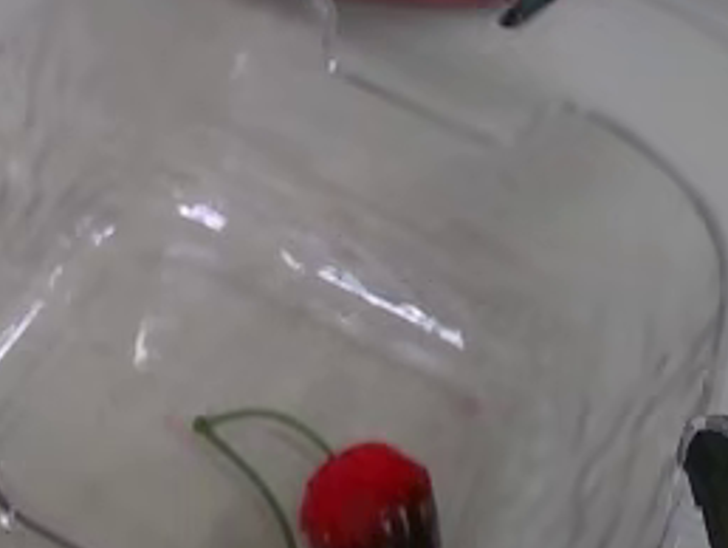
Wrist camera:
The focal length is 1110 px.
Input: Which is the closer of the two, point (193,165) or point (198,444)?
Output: The nearer one is point (198,444).
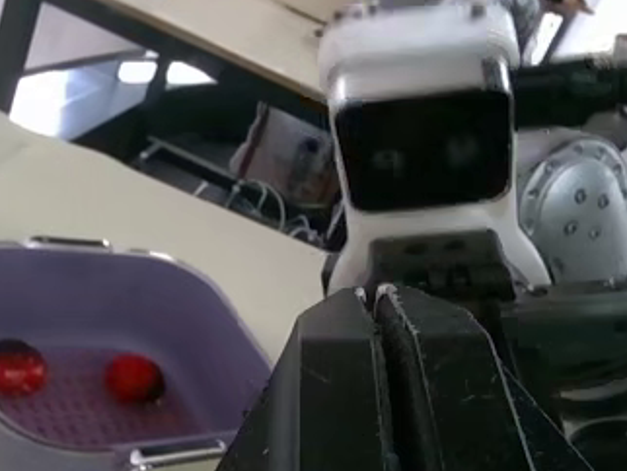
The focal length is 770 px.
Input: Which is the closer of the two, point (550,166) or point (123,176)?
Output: The nearer one is point (550,166).
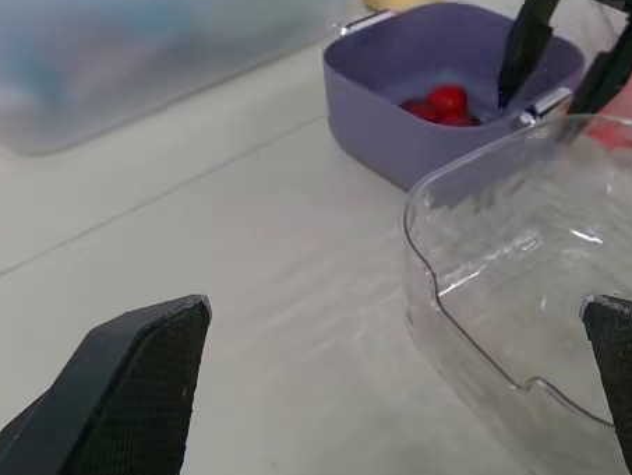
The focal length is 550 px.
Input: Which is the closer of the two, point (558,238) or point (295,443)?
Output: The nearer one is point (295,443).
